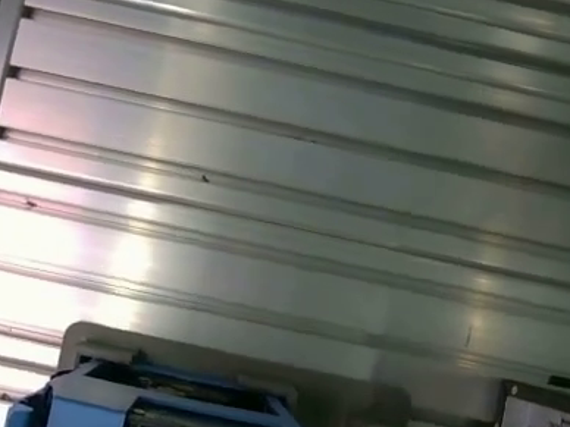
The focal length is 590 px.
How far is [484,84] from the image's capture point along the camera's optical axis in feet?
1.33

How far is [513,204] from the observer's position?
395 mm

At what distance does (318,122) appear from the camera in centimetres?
38.6

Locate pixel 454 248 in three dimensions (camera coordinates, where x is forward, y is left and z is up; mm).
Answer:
(386, -107, -23)

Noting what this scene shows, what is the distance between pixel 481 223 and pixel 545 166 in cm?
5.8

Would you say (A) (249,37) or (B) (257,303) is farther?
(A) (249,37)

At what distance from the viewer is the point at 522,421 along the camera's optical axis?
1.186 feet

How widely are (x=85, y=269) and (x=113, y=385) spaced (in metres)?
0.13

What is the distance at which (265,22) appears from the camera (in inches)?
15.40

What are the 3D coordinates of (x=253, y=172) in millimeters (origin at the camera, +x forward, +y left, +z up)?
(375, 21, 26)

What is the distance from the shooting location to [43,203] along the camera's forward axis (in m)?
0.36

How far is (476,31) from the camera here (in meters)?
0.41

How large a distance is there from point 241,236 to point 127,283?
7.8 centimetres

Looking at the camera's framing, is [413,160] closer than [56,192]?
No

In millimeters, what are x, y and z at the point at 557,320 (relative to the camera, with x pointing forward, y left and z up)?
(388, -174, -70)

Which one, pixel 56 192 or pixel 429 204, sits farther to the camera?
pixel 429 204

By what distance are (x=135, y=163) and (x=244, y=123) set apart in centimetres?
7.4

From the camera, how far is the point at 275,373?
35.3 cm

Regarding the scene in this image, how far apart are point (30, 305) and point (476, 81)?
322mm

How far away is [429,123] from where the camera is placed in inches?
15.57

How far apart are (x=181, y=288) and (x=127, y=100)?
0.13 meters
